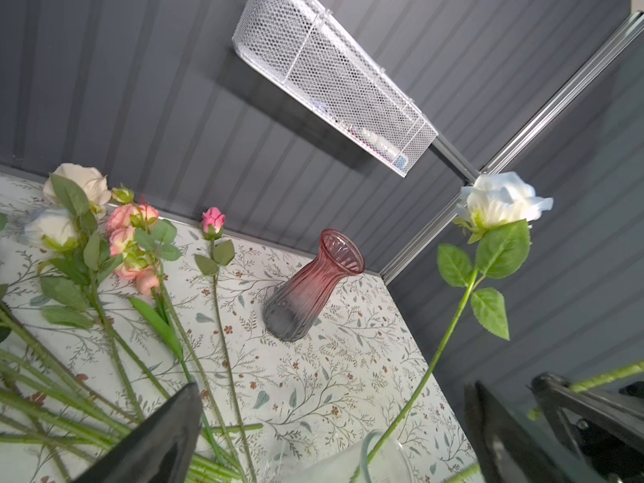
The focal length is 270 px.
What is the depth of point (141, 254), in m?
0.435
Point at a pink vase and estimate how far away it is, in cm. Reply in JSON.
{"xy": [292, 307], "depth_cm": 49.8}
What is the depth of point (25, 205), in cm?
41.3
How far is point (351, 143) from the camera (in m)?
0.649
